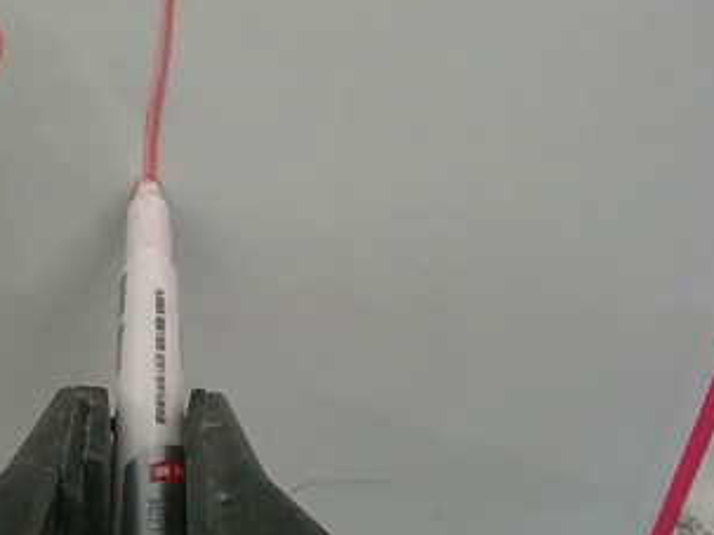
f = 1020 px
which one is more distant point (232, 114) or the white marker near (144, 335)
Point (232, 114)
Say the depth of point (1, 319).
7.9 inches
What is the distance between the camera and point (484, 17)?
7.7 inches
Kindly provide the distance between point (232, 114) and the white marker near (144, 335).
2.2 inches
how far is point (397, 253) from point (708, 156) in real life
2.7 inches
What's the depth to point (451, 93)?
7.9 inches
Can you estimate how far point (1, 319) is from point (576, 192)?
4.8 inches
